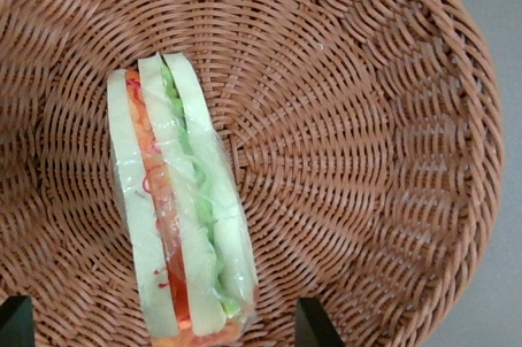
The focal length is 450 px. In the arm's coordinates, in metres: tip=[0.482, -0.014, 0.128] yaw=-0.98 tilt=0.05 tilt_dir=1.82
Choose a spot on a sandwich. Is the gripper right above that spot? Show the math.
Sandwich: pixel (181, 203)
Going straight down, the gripper lands at: (170, 294)
Gap right in the picture ≈ 0.003 m
Gap up in the picture ≈ 0.029 m
Picture right, in the arm's axes = (cos(yaw), sin(yaw)) = (cos(-0.98), sin(-0.98)) = (0.557, -0.830)
Picture up, in the arm's axes = (-sin(yaw), cos(yaw)) = (0.830, 0.557)
Move = gap right × picture right + gap up × picture up = 0.003 × (0.557, -0.830) + 0.029 × (0.830, 0.557) = (0.026, 0.014) m
New position = tip + move = (0.482, -0.014) + (0.026, 0.014) = (0.508, 0.000) m
Length of the move = √(0.026² + 0.014²) = 0.030 m
Lined up (within 0.02 m)? 0.030 ≥ 0.02, so no
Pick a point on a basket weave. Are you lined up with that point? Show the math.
Basket weave: pixel (339, 56)
Going straight down, the gripper lands at: (170, 294)
Gap right in the picture ≈ 0.088 m
Gap up in the picture ≈ 0.096 m
Picture right, in the arm's axes = (cos(yaw), sin(yaw)) = (cos(-0.98), sin(-0.98)) = (0.557, -0.830)
Picture up, in the arm's axes = (-sin(yaw), cos(yaw)) = (0.830, 0.557)
Move = gap right × picture right + gap up × picture up = 0.088 × (0.557, -0.830) + 0.096 × (0.830, 0.557) = (0.129, -0.020) m
New position = tip + move = (0.482, -0.014) + (0.129, -0.020) = (0.611, -0.034) m
Length of the move = √(0.129² + (-0.020)²) = 0.131 m
Lined up (within 0.02 m)? 0.131 ≥ 0.02, so no
